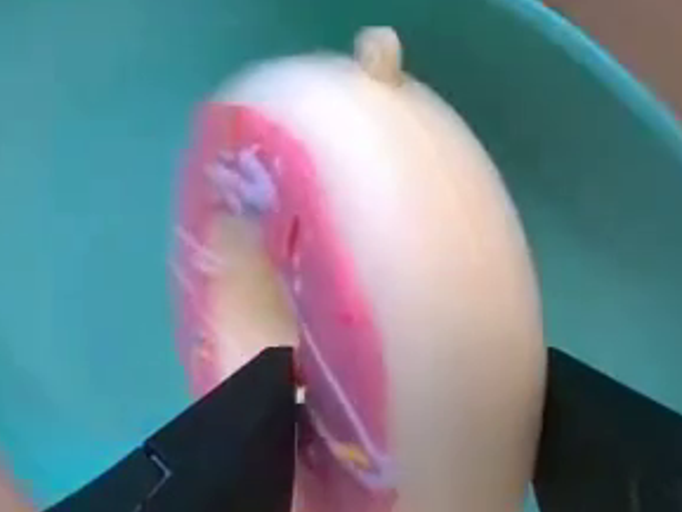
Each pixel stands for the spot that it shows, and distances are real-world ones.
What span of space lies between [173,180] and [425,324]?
91mm

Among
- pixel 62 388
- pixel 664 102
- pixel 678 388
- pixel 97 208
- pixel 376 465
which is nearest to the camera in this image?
pixel 376 465

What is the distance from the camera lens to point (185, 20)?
0.139 meters

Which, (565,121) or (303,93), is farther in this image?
(565,121)

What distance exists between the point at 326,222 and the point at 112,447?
0.450ft

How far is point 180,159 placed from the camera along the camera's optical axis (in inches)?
6.25

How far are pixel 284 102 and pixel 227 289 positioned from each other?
0.032 m

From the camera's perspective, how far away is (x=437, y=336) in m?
0.087

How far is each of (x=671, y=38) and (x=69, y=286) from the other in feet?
0.471

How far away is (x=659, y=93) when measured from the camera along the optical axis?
4.60 inches

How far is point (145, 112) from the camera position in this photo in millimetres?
156

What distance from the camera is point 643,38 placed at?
0.114 meters

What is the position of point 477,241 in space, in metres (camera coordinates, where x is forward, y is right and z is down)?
(0.091, 0.016, -0.002)

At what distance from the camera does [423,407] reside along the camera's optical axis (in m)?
0.087

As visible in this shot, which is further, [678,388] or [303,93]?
[678,388]

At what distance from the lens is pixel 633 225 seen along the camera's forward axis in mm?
127

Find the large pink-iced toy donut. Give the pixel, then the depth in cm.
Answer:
(359, 319), 8.9 cm

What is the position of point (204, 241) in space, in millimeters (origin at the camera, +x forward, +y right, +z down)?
(115, -20, -2)
